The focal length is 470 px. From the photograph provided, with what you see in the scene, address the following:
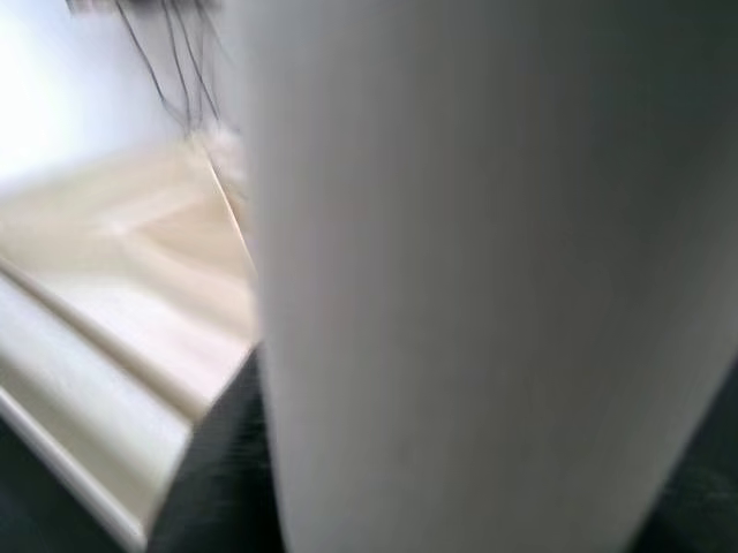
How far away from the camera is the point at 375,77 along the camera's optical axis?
0.144ft

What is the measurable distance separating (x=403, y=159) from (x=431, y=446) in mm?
36

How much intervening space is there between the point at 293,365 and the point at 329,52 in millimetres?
37

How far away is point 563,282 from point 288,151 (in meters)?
0.033

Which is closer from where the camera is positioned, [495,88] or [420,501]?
[495,88]

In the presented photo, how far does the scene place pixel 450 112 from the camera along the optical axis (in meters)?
0.043

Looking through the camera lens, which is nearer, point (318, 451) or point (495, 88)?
point (495, 88)

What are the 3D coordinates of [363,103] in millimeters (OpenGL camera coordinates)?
(-1, 17, -45)

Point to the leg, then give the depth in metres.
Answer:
(460,277), 0.049 metres

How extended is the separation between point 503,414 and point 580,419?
1.0 cm

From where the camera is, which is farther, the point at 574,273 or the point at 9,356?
the point at 9,356

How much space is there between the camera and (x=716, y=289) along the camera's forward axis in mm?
53

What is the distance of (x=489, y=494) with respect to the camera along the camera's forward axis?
0.205 ft

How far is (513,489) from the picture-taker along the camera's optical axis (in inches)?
2.45

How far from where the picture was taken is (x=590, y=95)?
4.2 cm

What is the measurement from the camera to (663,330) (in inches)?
2.09

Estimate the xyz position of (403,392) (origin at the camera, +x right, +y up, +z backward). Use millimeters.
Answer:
(4, -14, -56)

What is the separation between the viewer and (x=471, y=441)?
0.191 ft
